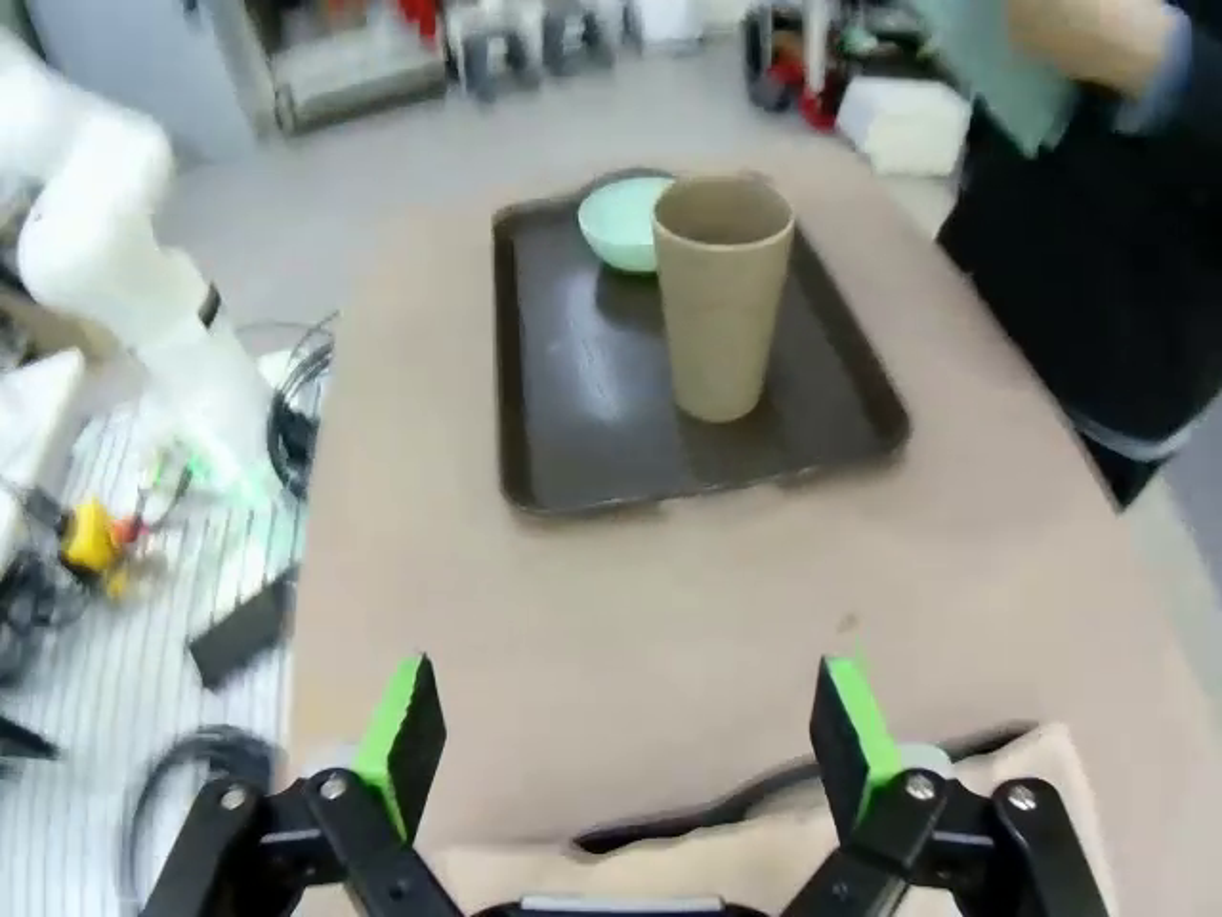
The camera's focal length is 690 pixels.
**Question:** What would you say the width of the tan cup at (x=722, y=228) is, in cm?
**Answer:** About 7.2cm

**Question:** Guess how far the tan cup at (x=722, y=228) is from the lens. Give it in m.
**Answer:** About 0.439m

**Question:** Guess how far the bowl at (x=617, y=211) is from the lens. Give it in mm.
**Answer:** About 599mm

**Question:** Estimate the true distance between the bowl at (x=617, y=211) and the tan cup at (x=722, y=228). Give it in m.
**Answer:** About 0.190m

